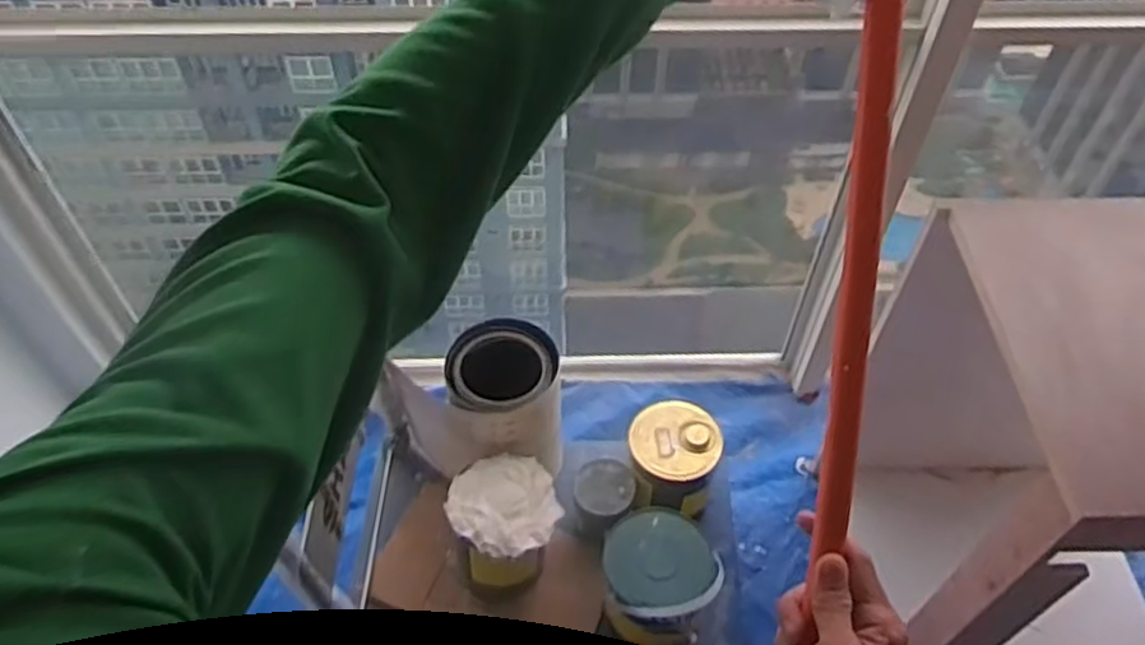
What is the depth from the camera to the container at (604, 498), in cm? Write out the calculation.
Edges: (598, 458), (598, 538)
Actual size across the line of sight ≈ 14.8 cm
Apparent size = 538 - 458 = 80 px
Focal length ≈ 840 px
Distance = focal length · actual size / apparent size = 840 · 14.8 / 80 = 155.4 cm
